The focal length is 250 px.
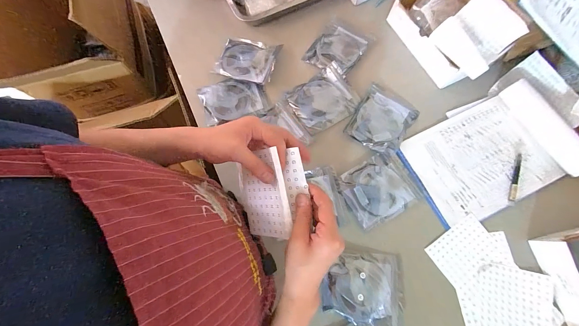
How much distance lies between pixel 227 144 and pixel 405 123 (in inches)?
16.41

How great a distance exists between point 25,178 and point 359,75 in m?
0.585

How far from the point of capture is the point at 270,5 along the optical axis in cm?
62.3

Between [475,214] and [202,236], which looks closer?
[202,236]

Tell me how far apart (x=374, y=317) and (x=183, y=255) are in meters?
0.385

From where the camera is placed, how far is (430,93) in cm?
58.1

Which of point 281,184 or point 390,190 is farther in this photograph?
point 390,190

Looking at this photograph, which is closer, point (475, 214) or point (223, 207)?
point (223, 207)

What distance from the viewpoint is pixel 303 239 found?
1.005ft

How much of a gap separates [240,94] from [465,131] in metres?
0.510

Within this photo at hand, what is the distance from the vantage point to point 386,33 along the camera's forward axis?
623 millimetres

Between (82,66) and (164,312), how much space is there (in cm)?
82.8

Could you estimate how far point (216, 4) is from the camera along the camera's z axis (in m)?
0.652

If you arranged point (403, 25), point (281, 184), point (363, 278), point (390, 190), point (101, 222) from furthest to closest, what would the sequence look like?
point (403, 25) > point (390, 190) > point (363, 278) > point (281, 184) > point (101, 222)

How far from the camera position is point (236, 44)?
2.035 feet

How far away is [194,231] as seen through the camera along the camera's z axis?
0.247m

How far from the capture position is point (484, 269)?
1.551 feet

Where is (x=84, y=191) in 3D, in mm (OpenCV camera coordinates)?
(-160, 22, 192)

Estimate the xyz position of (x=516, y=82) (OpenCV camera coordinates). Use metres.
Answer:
(0.498, -0.176, 0.544)

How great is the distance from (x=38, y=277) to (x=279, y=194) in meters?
0.232

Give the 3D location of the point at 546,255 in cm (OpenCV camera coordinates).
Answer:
(47.1, 17.0, 45.3)

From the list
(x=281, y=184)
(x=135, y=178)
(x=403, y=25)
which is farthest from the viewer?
(x=403, y=25)

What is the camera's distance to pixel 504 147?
53.5 cm
